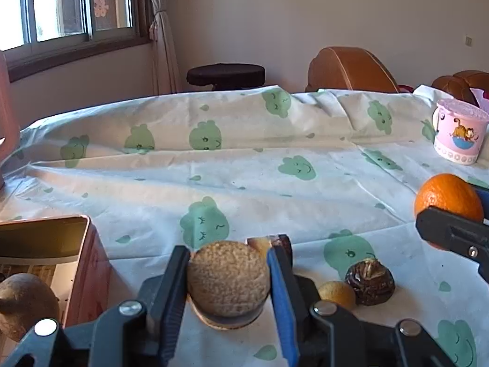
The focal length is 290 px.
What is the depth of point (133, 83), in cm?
195.0
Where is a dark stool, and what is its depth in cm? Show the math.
Pixel: (224, 77)
Edge pixels: (186, 77), (264, 77)
Size in the image = 264 − 186 = 78 px
Physical size ≈ 57.0 cm
Distance from the camera = focal length × physical size / size in the image = 290 × 57.0 / 78 = 211.9 cm
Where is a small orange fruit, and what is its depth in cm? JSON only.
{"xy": [445, 191], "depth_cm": 11.7}
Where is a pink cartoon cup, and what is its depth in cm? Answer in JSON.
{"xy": [458, 122], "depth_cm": 32.0}
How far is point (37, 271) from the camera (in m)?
0.195
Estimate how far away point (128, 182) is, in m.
0.307
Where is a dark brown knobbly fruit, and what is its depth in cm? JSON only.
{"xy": [372, 282], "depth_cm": 16.3}
